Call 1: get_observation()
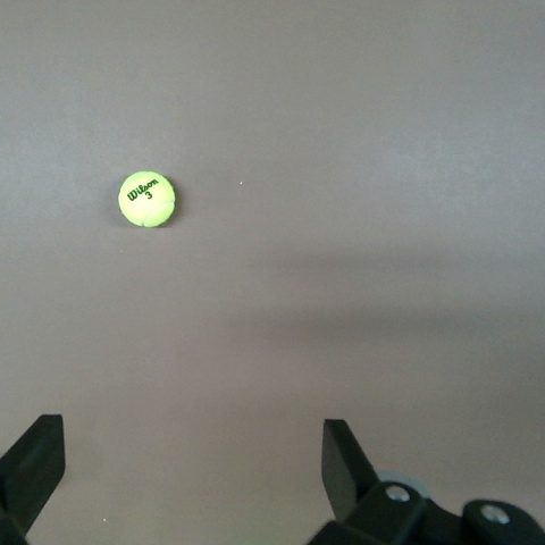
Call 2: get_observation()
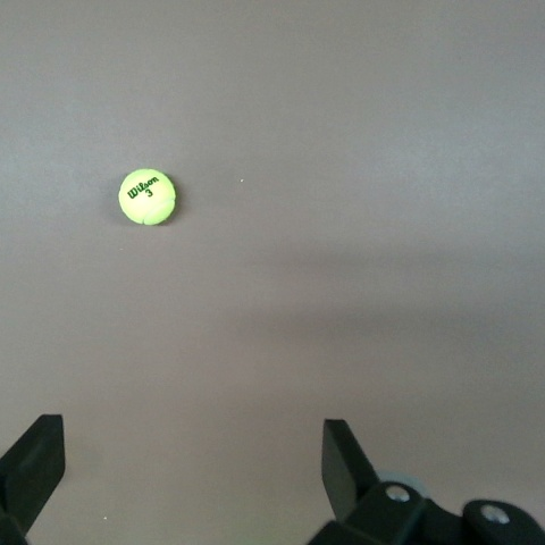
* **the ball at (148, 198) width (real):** 71 mm
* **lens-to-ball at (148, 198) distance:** 522 mm
